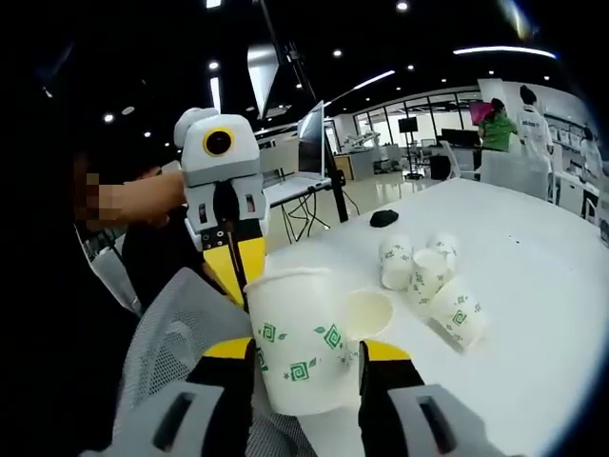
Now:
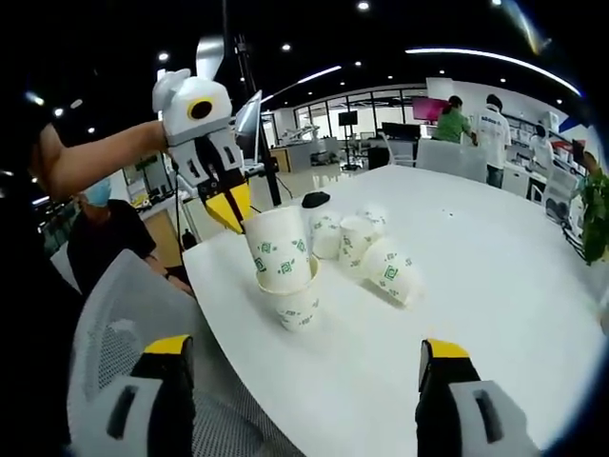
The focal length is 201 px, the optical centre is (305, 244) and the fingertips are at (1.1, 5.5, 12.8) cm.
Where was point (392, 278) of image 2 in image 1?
[459, 323]
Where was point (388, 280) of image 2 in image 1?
[455, 325]
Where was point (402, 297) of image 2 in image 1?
[465, 343]
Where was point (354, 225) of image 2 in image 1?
[427, 261]
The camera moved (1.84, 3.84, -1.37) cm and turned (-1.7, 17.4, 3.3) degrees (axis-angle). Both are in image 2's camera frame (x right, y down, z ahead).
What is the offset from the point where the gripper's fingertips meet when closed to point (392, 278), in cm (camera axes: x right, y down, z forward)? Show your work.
In image 1: (459, 323)
Lens distortion: too large to triangulate
Depth by eye ≈ 25.1 cm
Right of the camera ≈ 11.8 cm
Down from the camera ≈ 4.5 cm
From the fingertips = (right, down, depth) - fingertips = (11.8, 4.5, 25.1) - (1.1, 5.5, 12.8) = (10.7, -1.0, 12.3) cm
If I closed now, would that point be between the fingertips? no
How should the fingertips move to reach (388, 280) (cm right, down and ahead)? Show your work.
In image 1: (455, 325)
Lens distortion: too large to triangulate
Depth by eye ≈ 25.5 cm
Right of the camera ≈ 11.4 cm
Down from the camera ≈ 4.9 cm
From the fingertips = (right, down, depth) - fingertips = (11.4, 4.9, 25.5) - (1.1, 5.5, 12.8) = (10.3, -0.6, 12.7) cm
If I closed now, would that point be between the fingertips? no
